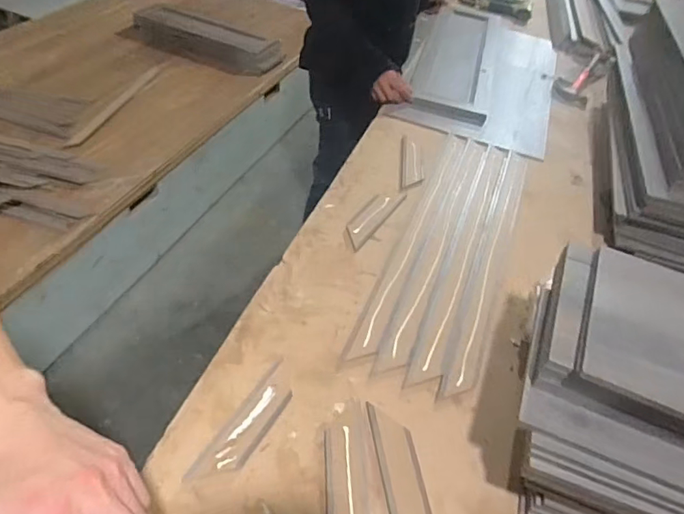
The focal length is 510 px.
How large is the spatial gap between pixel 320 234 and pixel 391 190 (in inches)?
7.32

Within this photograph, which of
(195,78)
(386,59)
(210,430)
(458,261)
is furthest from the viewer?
(195,78)

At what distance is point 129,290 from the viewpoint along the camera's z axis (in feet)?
5.68

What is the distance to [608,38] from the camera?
1.49 meters

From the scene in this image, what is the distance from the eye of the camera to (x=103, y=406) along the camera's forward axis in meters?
1.61

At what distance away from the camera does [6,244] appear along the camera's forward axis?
1.45 m

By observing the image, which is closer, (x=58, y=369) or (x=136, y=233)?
(x=58, y=369)

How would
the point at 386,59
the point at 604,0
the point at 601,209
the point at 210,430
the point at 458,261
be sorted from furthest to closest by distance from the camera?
the point at 604,0 → the point at 386,59 → the point at 601,209 → the point at 458,261 → the point at 210,430

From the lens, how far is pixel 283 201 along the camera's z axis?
238.4 cm

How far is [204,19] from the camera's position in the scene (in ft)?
7.93

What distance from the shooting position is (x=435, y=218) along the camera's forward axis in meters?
0.91

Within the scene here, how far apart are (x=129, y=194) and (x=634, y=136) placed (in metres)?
1.42

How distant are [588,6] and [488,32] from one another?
17.86 inches

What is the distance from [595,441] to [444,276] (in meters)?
0.38

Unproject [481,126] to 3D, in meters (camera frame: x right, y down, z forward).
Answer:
(0.316, -0.294, 1.158)

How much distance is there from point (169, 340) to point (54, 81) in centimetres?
122.4

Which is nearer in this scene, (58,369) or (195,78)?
(58,369)

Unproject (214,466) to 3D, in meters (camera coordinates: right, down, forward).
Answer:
(-0.141, 0.231, 0.566)

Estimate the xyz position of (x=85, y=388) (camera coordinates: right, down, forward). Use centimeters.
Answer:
(-79.5, 40.6, 158.6)

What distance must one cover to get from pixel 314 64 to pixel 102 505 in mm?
1340

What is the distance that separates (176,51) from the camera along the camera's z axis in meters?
2.26

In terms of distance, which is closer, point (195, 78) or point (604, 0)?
point (604, 0)

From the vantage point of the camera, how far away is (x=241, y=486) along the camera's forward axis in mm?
561
